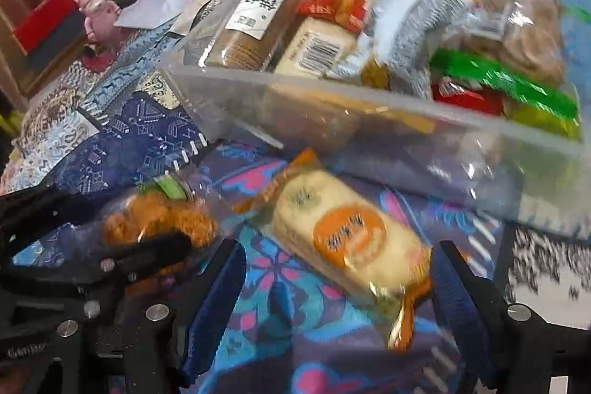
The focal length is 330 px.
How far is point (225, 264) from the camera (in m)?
0.10
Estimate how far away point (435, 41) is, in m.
0.14
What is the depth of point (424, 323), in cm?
13.0
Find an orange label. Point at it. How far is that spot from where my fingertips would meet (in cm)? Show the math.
Where the fingertips would meet: at (338, 257), depth: about 12.9 cm
Orange label: at (349, 236), depth: about 13.6 cm
Ahead = object depth - fingertip depth = 13.6 - 12.9 = 0.7 cm
Right of the fingertips: about 0.5 cm
Down from the fingertips: about -0.7 cm
Straight-line distance = sqrt(ahead^2 + right^2 + down^2) = sqrt(0.7^2 + 0.5^2 + (-0.7)^2) = 1.1 cm
